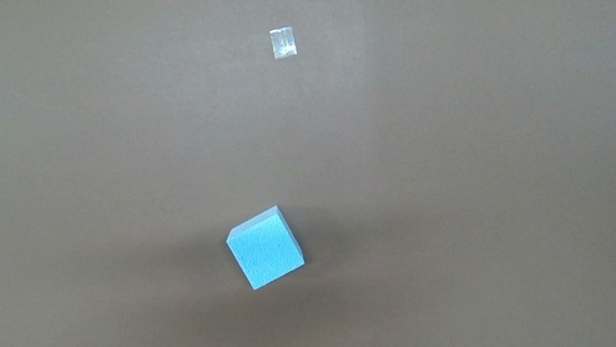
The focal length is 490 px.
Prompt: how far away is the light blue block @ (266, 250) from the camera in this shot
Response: 49.6 cm

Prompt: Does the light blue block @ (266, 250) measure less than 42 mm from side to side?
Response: No

